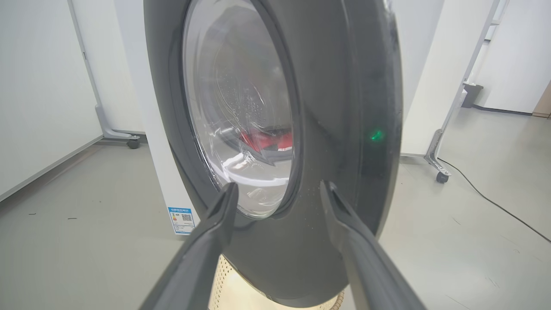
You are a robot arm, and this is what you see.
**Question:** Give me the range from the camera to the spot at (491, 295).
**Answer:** 0.554 m

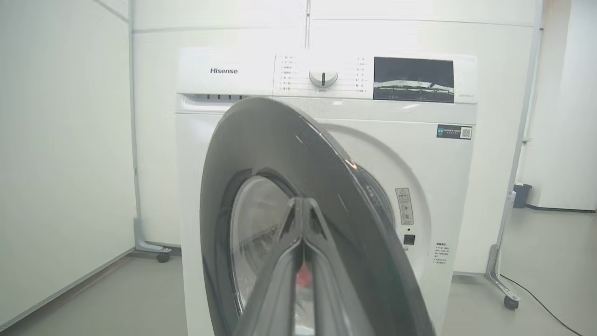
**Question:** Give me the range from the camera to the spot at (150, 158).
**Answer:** 1.066 m

